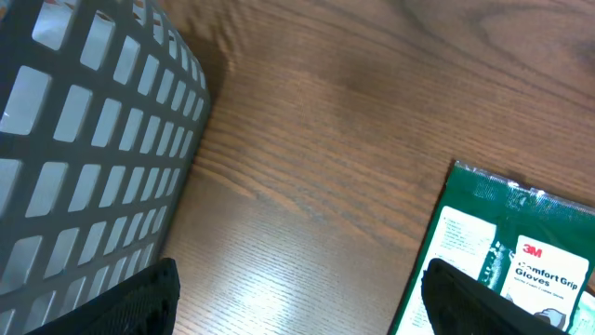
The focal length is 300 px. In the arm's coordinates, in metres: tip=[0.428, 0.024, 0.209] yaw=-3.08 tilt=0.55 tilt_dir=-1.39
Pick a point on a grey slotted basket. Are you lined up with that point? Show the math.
Grey slotted basket: pixel (102, 126)
Spot straight below the gripper: (313, 219)
Error right in the image ≈ -0.108 m
Error up in the image ≈ 0.060 m
Image right, in the arm's axes = (cos(yaw), sin(yaw)) = (cos(-3.08), sin(-3.08)) = (-0.998, -0.062)
Image up, in the arm's axes = (-sin(yaw), cos(yaw)) = (0.062, -0.998)
Move = error right * image right + error up * image up = -0.108 * (-0.998, -0.062) + 0.060 * (0.062, -0.998) = (0.112, -0.053) m
Target = tip + move = (0.428, 0.024) + (0.112, -0.053) = (0.540, -0.029) m
Length of the move = sqrt(0.112^2 + (-0.053)^2) = 0.124 m
Lined up (within 0.02 m)? 0.124 >= 0.02, so no
